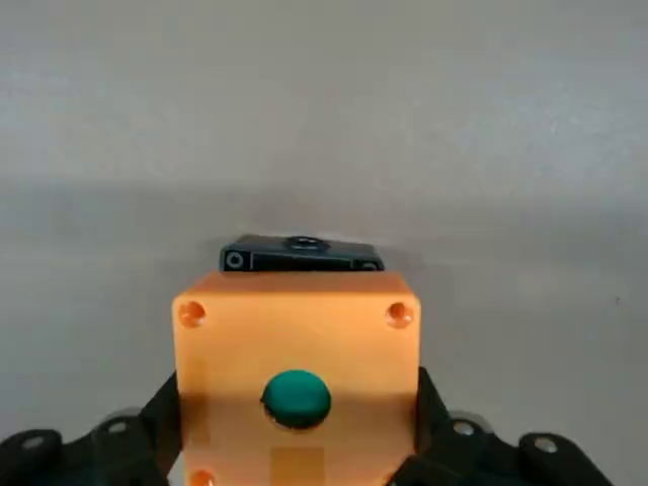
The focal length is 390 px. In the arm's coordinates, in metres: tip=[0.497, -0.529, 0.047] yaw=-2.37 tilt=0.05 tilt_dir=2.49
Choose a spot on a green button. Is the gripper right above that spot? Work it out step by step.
Green button: at (297, 396)
Spot straight below the gripper: (305, 375)
Gap right in the image ≈ -0.001 m
Gap up in the image ≈ 0.009 m (as if seen from straight overhead; perspective puts the point's pixel below the landing spot)
Image right, in the arm's axes = (cos(yaw), sin(yaw)) = (cos(-2.37), sin(-2.37)) = (-0.717, -0.697)
Image up, in the arm's axes = (-sin(yaw), cos(yaw)) = (0.697, -0.717)
Move = gap right × image right + gap up × image up = -0.001 × (-0.717, -0.697) + 0.009 × (0.697, -0.717) = (0.007, -0.006) m
Target = tip + move = (0.497, -0.529) + (0.007, -0.006) = (0.504, -0.535) m
Distance to move = √(0.007² + (-0.006)²) = 0.009 m
Lined up (within 0.02 m)? 0.009 < 0.02, so yes
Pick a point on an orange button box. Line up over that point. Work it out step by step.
Orange button box: at (297, 344)
Spot straight below the gripper: (305, 375)
Gap right in the image ≈ 0.000 m
Gap up in the image ≈ 0.027 m
Image right, in the arm's axes = (cos(yaw), sin(yaw)) = (cos(-2.37), sin(-2.37)) = (-0.717, -0.697)
Image up, in the arm's axes = (-sin(yaw), cos(yaw)) = (0.697, -0.717)
Move = gap right × image right + gap up × image up = 0.000 × (-0.717, -0.697) + 0.027 × (0.697, -0.717) = (0.019, -0.019) m
Target = tip + move = (0.497, -0.529) + (0.019, -0.019) = (0.516, -0.548) m
Distance to move = √(0.019² + (-0.019)²) = 0.027 m
Lined up already (within 0.02 m)? 0.027 ≥ 0.02, so no
